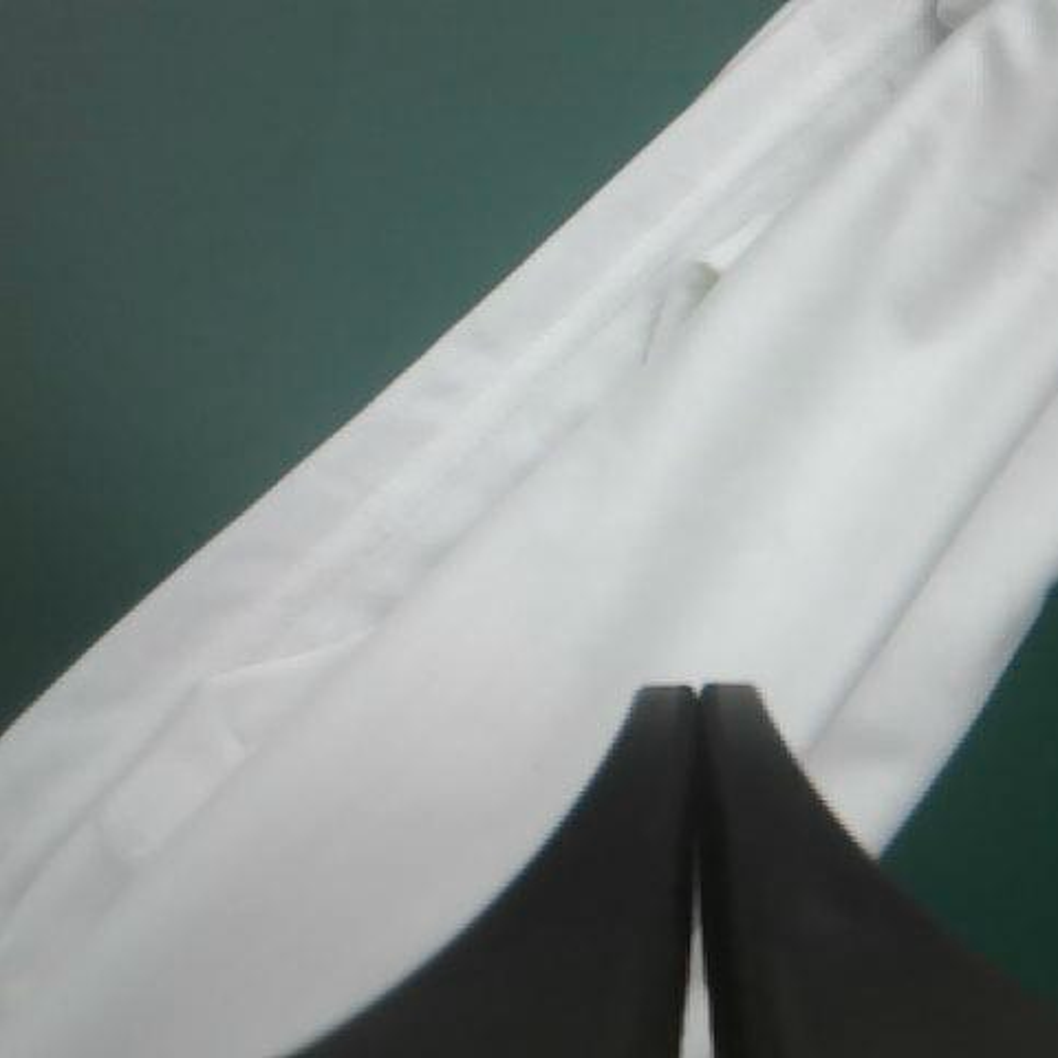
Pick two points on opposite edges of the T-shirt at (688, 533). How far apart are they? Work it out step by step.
Real size: about 14.6 cm
Endpoints: (479, 307), (925, 790)
Size in pixels = sqrt((925 - 479)^2 + (790 - 307)^2) = 657 px
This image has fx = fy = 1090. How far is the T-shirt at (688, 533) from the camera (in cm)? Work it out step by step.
Depth = focal length * real size / size in pixels = 1090 * 14.6 / 657 = 24.2 cm
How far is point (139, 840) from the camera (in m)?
0.194
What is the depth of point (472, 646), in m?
0.221
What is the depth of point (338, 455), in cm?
21.9
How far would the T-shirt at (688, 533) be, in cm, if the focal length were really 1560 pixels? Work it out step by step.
Depth = focal length * real size / size in pixels = 1560 * 14.6 / 657 = 34.7 cm
